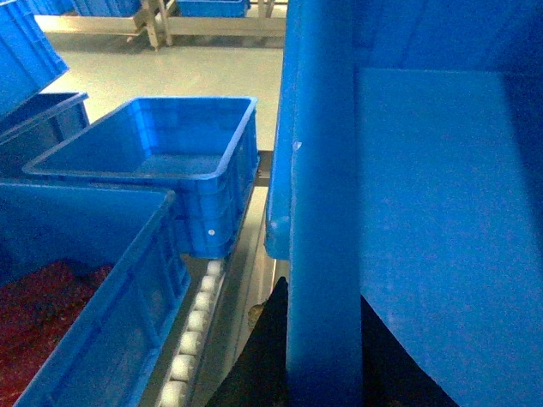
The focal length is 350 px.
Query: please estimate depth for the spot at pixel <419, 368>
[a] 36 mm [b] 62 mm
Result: b
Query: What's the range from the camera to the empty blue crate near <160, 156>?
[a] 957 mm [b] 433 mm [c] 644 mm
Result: a
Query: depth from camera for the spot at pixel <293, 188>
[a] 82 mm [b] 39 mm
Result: a
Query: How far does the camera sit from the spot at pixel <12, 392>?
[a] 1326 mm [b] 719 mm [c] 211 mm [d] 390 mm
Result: d
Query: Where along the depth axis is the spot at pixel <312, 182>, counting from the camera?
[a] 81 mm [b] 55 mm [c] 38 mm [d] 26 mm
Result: a
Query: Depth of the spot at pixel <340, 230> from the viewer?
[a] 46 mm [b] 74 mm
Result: b
